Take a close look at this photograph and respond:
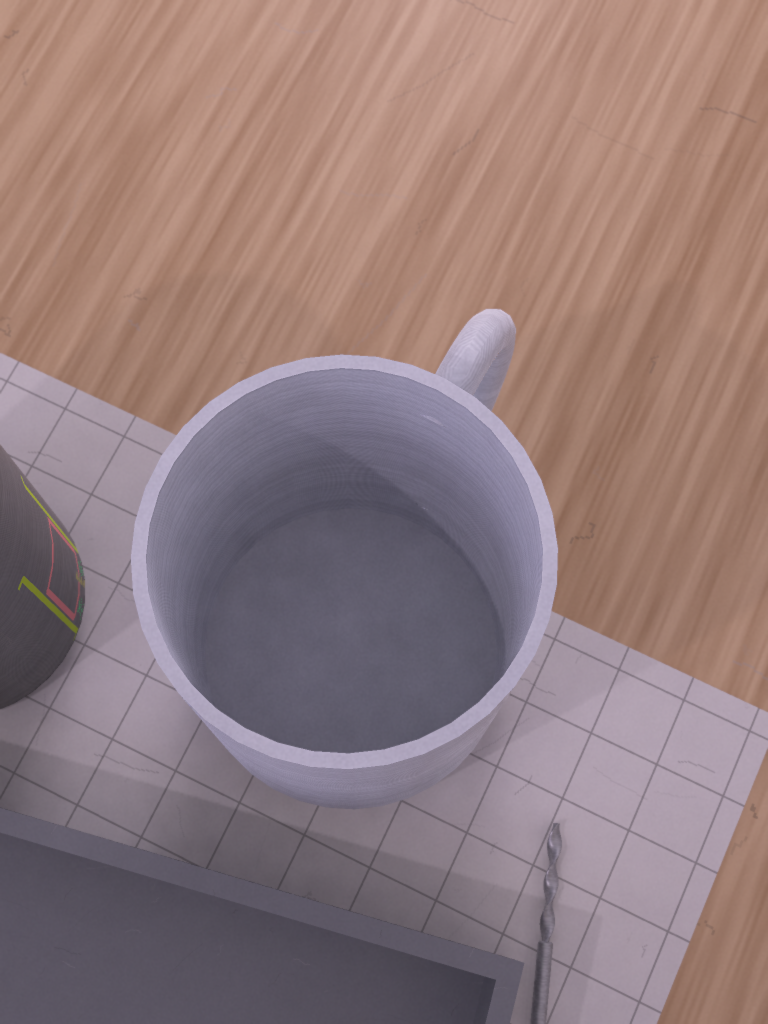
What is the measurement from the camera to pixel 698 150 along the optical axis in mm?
428

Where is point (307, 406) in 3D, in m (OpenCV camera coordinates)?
(-0.017, -0.023, 0.309)

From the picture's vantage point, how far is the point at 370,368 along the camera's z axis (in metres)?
0.290

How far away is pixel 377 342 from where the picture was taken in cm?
41.0

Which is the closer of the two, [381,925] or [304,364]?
[304,364]

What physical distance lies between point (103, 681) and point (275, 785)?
6.1 centimetres

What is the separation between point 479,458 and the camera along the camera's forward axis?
307mm

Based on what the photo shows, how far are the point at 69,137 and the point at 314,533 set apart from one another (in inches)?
5.83

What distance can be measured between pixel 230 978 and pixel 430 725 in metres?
0.083

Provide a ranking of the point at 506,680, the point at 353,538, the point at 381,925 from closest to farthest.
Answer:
1. the point at 506,680
2. the point at 381,925
3. the point at 353,538

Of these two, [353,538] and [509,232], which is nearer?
[353,538]

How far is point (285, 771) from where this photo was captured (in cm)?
29.2

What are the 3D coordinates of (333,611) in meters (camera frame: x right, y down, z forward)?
(-0.014, 0.027, 0.383)

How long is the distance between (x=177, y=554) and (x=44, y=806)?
0.323ft

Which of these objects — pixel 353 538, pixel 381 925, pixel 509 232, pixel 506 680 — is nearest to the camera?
pixel 506 680

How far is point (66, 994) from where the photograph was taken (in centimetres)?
35.6

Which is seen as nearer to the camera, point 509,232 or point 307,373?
point 307,373

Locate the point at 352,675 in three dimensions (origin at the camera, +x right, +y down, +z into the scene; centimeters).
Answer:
(-0.9, 4.4, 37.8)

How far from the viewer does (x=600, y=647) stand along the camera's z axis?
0.385 metres

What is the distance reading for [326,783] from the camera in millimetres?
301

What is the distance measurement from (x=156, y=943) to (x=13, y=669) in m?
0.080

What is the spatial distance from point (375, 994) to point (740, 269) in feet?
0.762

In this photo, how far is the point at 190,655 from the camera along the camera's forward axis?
34.0 centimetres
